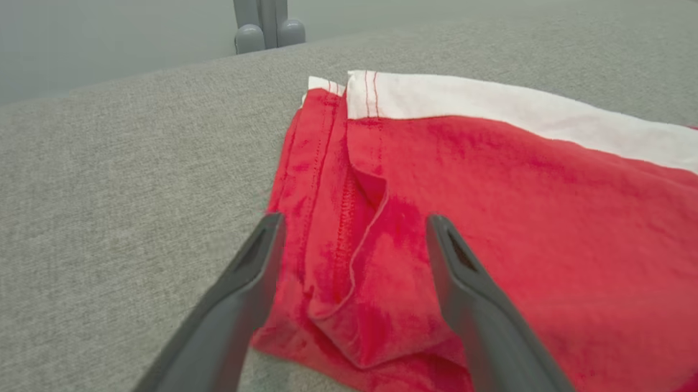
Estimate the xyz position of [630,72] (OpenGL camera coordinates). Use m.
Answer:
(0.213, 0.094, -0.262)

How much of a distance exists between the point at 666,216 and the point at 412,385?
13.5cm

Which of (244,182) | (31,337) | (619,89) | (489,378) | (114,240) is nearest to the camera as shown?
(489,378)

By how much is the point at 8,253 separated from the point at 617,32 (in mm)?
457

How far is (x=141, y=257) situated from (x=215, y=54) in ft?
1.46

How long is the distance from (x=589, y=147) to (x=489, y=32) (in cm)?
16.4

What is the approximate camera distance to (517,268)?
133 millimetres

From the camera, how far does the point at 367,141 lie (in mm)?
172

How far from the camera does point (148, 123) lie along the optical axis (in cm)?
18.6

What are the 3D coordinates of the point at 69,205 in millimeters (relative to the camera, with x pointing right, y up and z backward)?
(-121, -4, -147)

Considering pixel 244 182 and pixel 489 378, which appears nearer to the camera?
pixel 489 378

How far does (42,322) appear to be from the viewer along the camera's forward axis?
0.381 feet

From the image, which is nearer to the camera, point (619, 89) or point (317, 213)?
point (317, 213)

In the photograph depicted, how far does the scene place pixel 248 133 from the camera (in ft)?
0.60

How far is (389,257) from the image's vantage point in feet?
0.44

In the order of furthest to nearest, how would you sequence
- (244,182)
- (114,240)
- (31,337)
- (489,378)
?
1. (244,182)
2. (114,240)
3. (31,337)
4. (489,378)

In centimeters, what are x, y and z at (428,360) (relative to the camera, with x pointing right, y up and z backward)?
(2.7, -5.6, -11.8)

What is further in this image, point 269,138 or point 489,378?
point 269,138

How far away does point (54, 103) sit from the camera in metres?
0.20

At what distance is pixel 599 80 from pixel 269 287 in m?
0.28

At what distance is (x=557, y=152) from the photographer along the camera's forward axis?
0.16 metres

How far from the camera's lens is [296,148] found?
0.17 meters

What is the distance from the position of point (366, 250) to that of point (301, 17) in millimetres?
492
